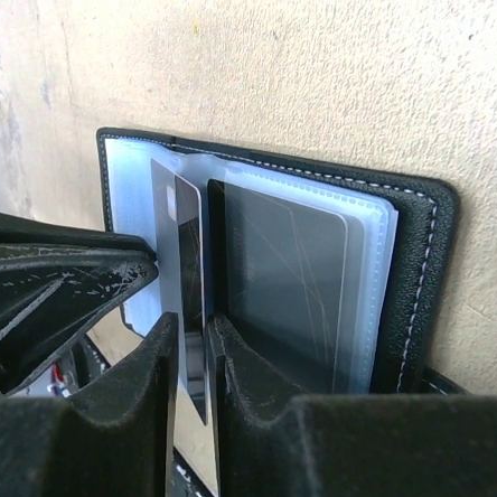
how far sideways is the card holder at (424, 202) from the tool tip
a) 1.8 in to the right
b) 1.8 in to the left
a
